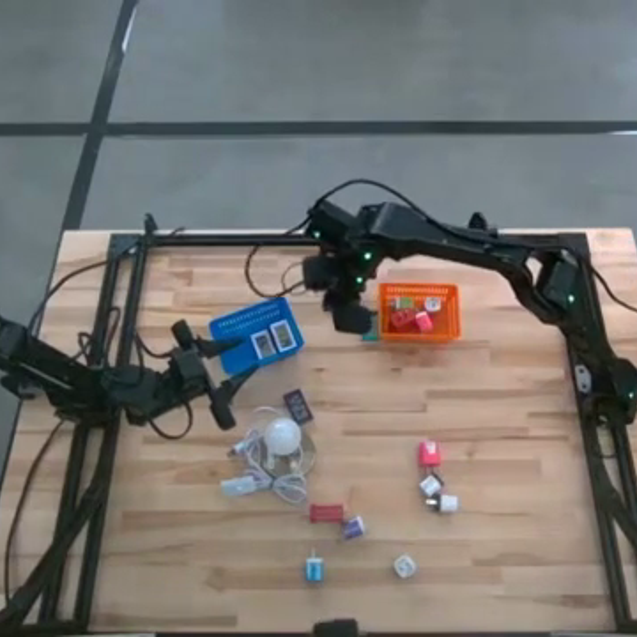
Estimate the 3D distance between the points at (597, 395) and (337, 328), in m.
0.437
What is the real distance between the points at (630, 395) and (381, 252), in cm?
47.3
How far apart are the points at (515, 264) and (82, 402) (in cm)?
65.5
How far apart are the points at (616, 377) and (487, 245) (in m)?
0.331
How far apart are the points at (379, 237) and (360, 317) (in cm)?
16.8
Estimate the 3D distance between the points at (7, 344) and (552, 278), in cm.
72.1
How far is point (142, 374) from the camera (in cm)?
79.9
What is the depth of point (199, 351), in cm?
91.3
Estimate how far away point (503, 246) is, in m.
0.749
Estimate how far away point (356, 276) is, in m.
0.911
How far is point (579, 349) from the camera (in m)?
0.849
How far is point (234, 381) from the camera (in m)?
0.896
